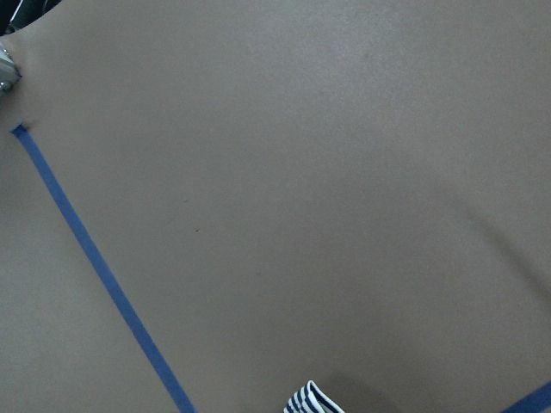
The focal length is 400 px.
Query: Which sits in front relative to the camera, the spot at pixel x=399, y=390 or the spot at pixel x=142, y=113?
A. the spot at pixel x=399, y=390 B. the spot at pixel x=142, y=113
Result: A
Query: What's the camera depth reading for the spot at pixel x=108, y=33?
A. 0.044 m B. 0.156 m C. 0.292 m D. 0.083 m
Result: C
Query: What's the camera depth reading for the spot at pixel x=36, y=288?
A. 0.473 m B. 0.181 m C. 0.293 m
Result: C
Query: what depth is the spot at pixel x=280, y=307 at
A. 0.241 m B. 0.063 m C. 0.123 m D. 0.472 m
Result: A
Query: Give me the direct distance from the spot at pixel x=399, y=390 to the spot at pixel x=142, y=113.
A. 0.148 m B. 0.240 m C. 0.389 m
Result: B
